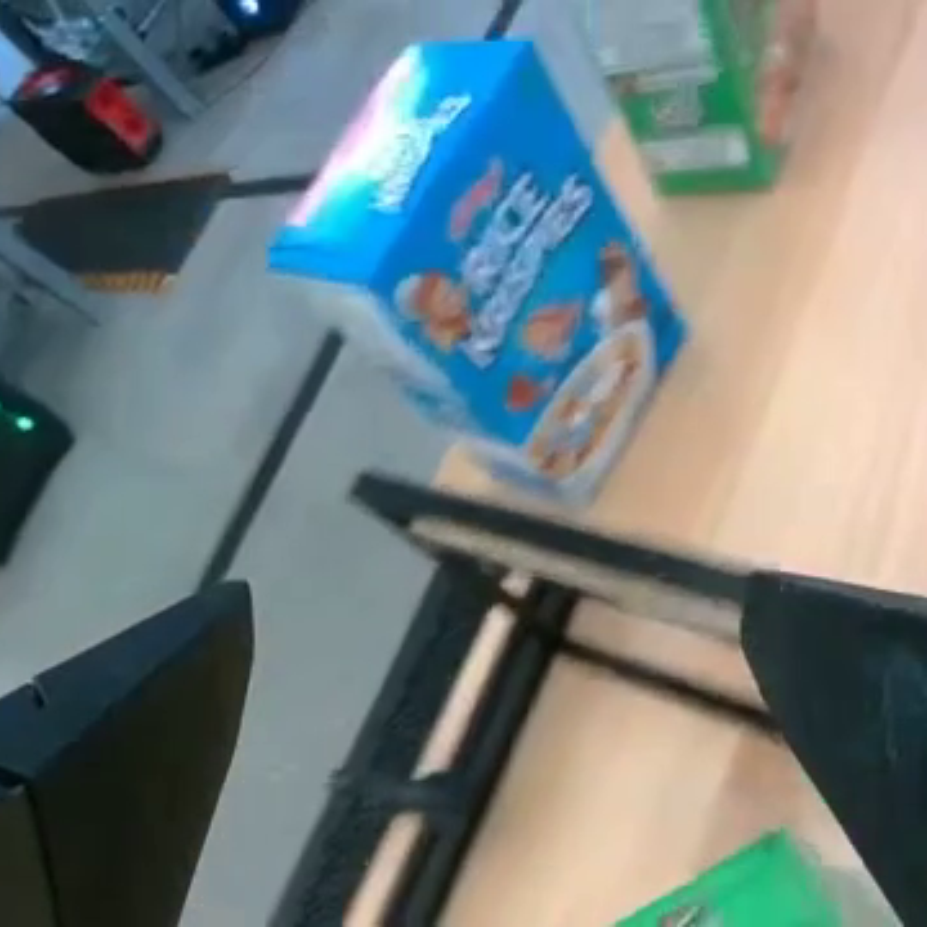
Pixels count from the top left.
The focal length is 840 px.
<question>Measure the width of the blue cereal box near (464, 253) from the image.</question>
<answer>Best guess: 78mm.</answer>
